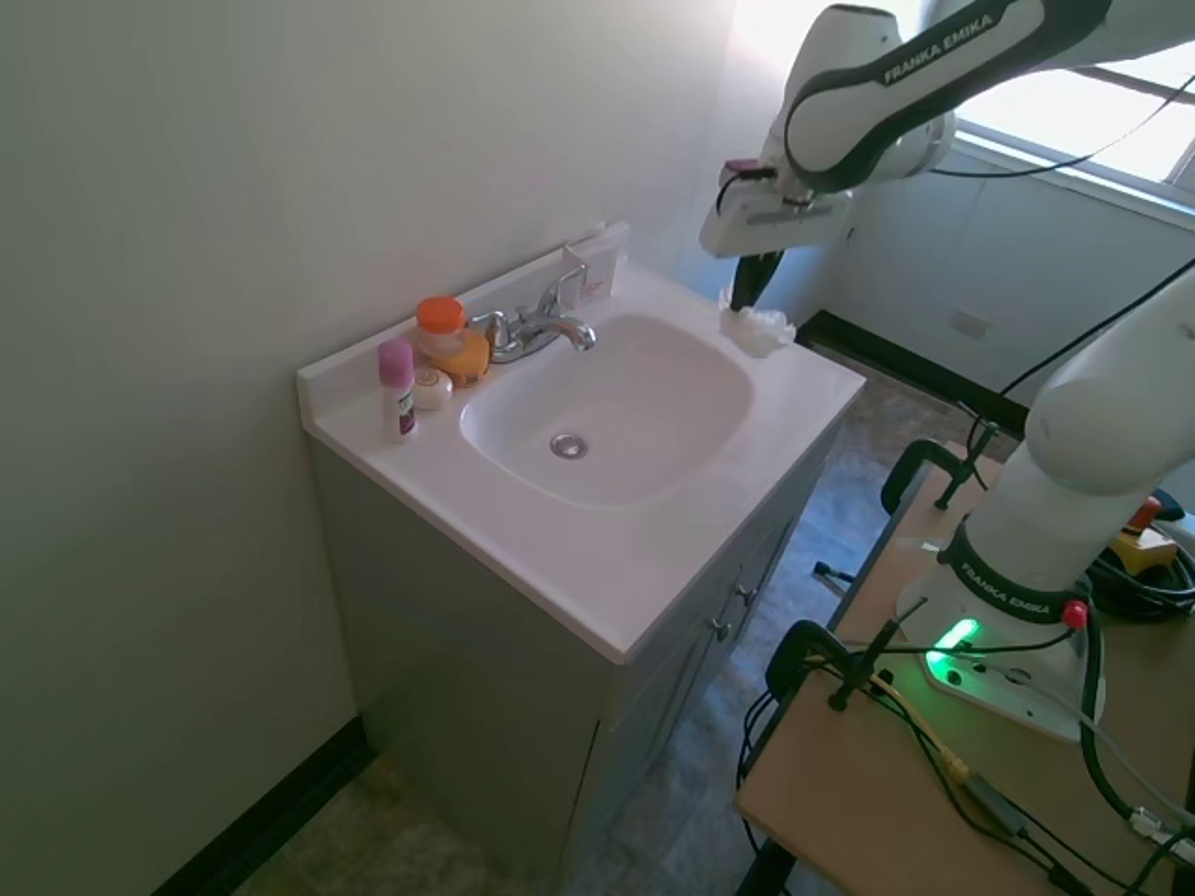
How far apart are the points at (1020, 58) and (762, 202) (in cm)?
28.8
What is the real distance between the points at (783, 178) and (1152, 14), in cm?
33.3
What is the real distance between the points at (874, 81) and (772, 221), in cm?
22.7
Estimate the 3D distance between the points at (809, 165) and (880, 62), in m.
0.093
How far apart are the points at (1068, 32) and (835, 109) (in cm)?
16.8
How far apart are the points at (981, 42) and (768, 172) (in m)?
0.262
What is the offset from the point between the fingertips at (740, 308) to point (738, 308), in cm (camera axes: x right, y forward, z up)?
-0.4, -1.0, -0.2
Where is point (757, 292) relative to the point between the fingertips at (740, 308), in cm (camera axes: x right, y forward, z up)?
1.6, -2.6, 1.6
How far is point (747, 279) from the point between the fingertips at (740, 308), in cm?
5.4
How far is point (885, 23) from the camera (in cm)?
68.2
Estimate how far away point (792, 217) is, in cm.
84.1
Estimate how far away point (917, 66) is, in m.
0.577
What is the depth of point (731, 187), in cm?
77.2
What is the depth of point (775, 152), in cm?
77.6
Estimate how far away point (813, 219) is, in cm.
85.9
